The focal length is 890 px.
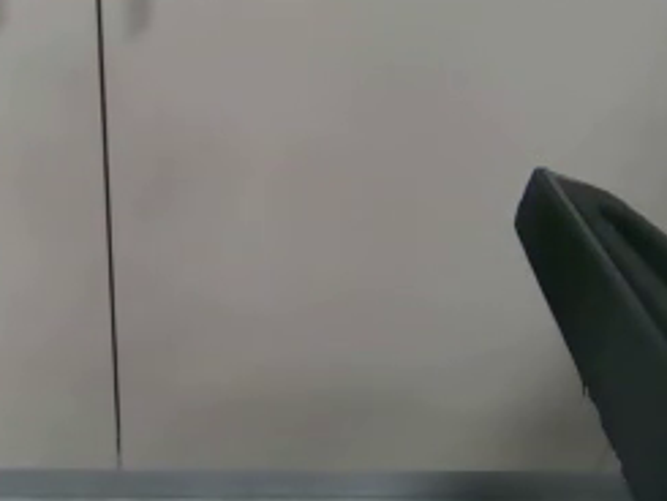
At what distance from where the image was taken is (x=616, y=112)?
1.840 feet

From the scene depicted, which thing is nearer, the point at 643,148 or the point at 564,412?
the point at 643,148

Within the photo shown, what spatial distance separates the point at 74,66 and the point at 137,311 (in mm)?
191

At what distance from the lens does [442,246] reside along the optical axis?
0.606 m

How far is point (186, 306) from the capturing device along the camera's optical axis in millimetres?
604

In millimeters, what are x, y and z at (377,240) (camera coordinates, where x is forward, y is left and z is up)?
(593, -24, 6)

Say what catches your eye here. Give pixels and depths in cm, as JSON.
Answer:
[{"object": "cabinet doors", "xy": [352, 96], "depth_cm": 52.2}]

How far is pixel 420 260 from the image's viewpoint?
610 millimetres

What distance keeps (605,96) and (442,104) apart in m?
0.093

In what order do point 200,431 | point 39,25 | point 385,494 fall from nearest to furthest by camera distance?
point 39,25 < point 200,431 < point 385,494

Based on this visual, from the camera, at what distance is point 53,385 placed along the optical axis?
633 mm

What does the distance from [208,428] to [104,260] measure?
0.188 metres

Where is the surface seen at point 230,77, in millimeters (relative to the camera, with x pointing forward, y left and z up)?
(499, 59, 98)

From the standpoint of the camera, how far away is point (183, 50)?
483mm

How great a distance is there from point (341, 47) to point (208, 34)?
0.074 m

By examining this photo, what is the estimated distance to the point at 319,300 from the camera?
61.9 centimetres

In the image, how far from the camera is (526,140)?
1.845 feet

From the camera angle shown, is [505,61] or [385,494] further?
[385,494]
